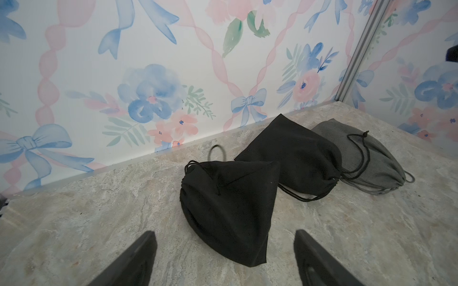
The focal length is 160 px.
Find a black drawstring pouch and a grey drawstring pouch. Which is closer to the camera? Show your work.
Black drawstring pouch: at (228, 193), depth ≈ 28.2 cm
Grey drawstring pouch: at (382, 177), depth ≈ 36.0 cm
Compare the depths: 28.2 < 36.0
Answer: black drawstring pouch
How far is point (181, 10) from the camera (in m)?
0.345
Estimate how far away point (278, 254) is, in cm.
27.9
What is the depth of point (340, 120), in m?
0.603
